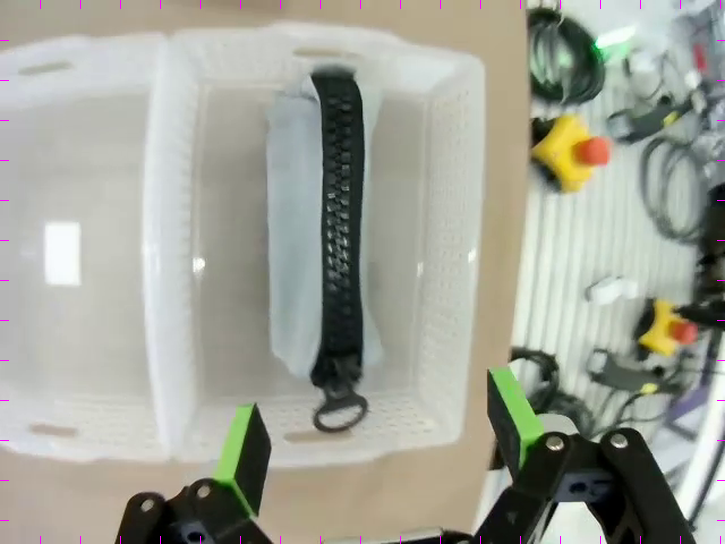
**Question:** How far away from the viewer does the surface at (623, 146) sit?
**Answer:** ~543 mm.

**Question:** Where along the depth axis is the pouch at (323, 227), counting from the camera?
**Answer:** ~230 mm.

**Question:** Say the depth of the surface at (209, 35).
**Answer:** ~215 mm.

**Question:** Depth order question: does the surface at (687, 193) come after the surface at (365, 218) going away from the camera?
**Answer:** Yes.

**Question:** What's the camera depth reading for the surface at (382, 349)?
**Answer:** ~349 mm.

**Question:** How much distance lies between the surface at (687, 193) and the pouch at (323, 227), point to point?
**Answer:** ~747 mm.

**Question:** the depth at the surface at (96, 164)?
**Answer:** ~269 mm.

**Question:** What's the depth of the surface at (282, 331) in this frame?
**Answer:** ~308 mm.

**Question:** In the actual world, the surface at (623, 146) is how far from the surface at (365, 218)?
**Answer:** ~492 mm.

